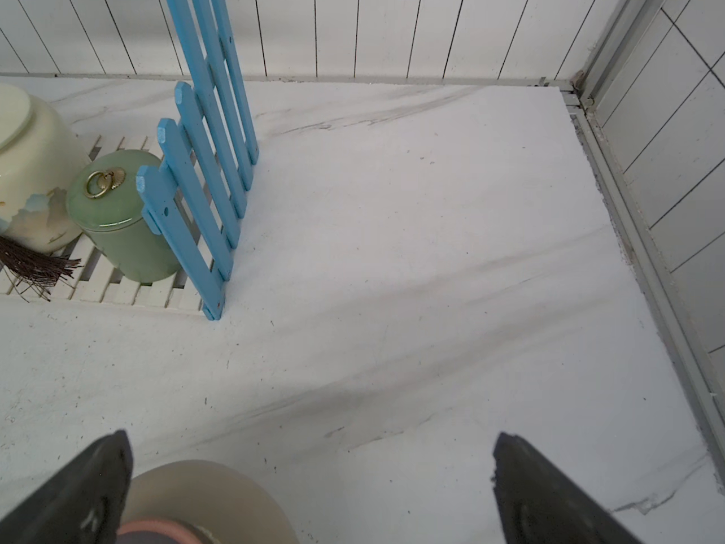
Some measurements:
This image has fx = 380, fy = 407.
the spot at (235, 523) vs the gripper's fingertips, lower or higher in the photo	Lower
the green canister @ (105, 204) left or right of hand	Left
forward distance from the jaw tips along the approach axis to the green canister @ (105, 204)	21 centimeters
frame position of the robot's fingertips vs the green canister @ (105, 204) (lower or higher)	Lower
